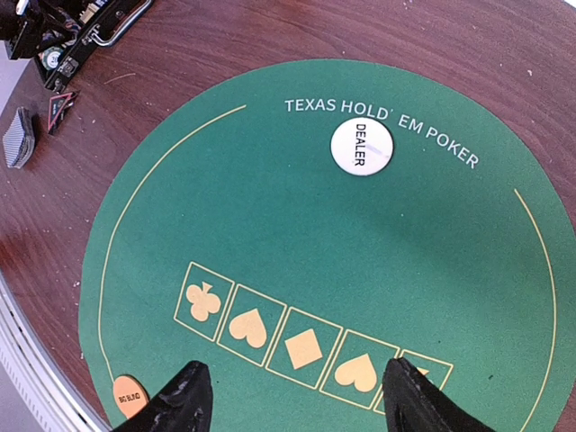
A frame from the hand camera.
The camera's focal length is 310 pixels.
between the spot at pixel column 461, row 283 and the spot at pixel column 174, row 46 which is further from camera
A. the spot at pixel column 461, row 283 B. the spot at pixel column 174, row 46
-> B. the spot at pixel column 174, row 46
Determine the distance from the spot at pixel column 379, row 137 to the spot at pixel column 461, row 283.
A. 3.9 cm B. 2.1 cm C. 12.6 cm D. 7.0 cm
-> C. 12.6 cm
Hey, which is nearer the camera, the spot at pixel column 128, row 24 or the spot at pixel column 401, row 308?
A. the spot at pixel column 401, row 308 B. the spot at pixel column 128, row 24
-> A. the spot at pixel column 401, row 308
please estimate depth for the spot at pixel column 379, row 137
A. 22.2 cm B. 37.8 cm
-> A. 22.2 cm
depth of the spot at pixel column 344, row 281
A. 173.2 cm B. 21.6 cm C. 43.2 cm D. 86.5 cm
-> B. 21.6 cm
If I drew a straight line from the spot at pixel column 174, row 46 to the spot at pixel column 128, row 24, how long would it be?
A. 24.5 cm B. 11.2 cm C. 53.8 cm
-> B. 11.2 cm
Depth estimate for the spot at pixel column 278, row 394, please.
A. 21.2 cm B. 10.0 cm
-> A. 21.2 cm
